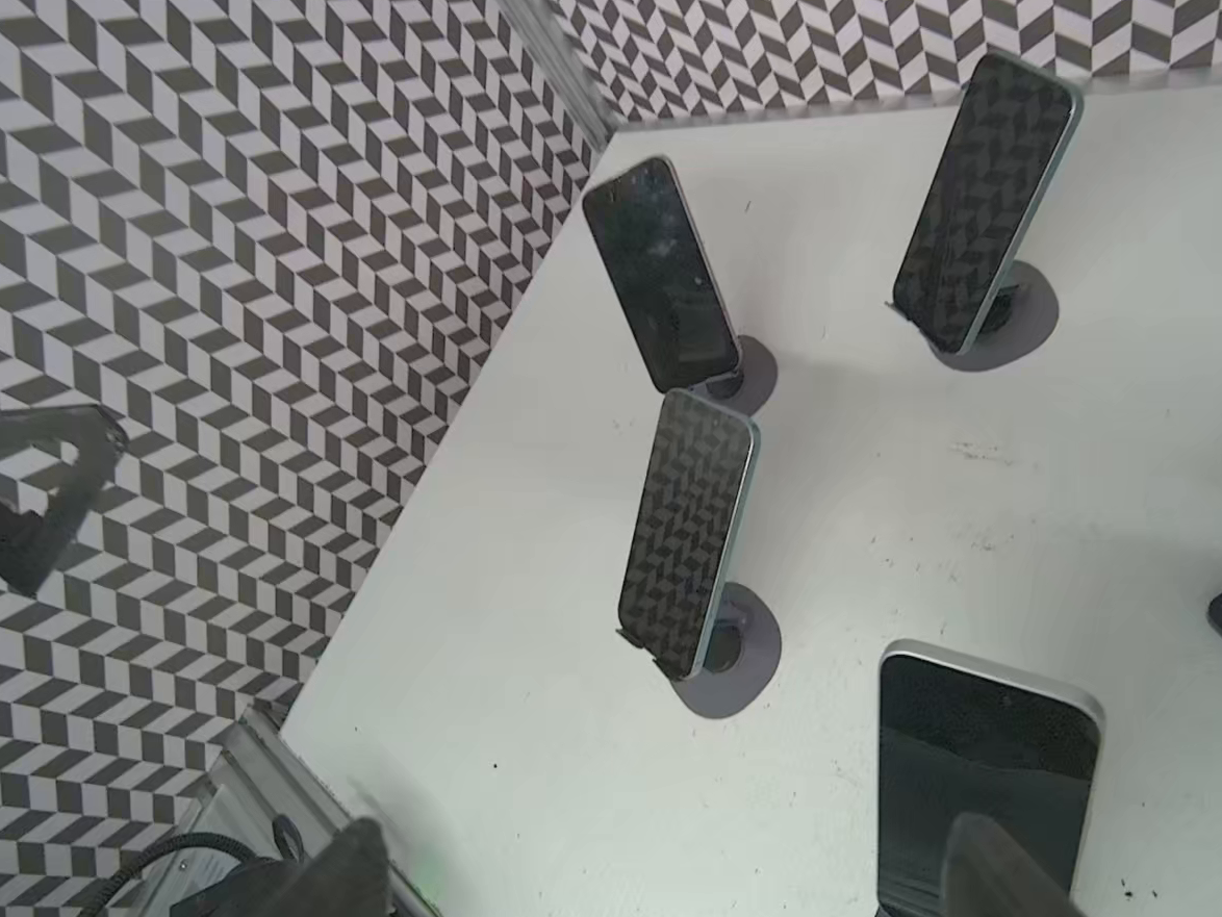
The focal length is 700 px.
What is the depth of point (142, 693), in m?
0.63
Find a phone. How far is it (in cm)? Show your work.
Pixel: (1020, 110)
Endpoints: (930, 186), (1026, 224)
Apparent span = √((1026 − 930)² + (224 − 186)²) = 103 px
Physical span ≈ 5.5 cm
Distance from the camera = focal length × physical span ÷ apparent span = 700 × 5.5 ÷ 103 = 37.4 cm
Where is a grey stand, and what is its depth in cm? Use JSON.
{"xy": [742, 657], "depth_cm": 45.8}
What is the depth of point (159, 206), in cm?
56.5
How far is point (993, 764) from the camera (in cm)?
23.6
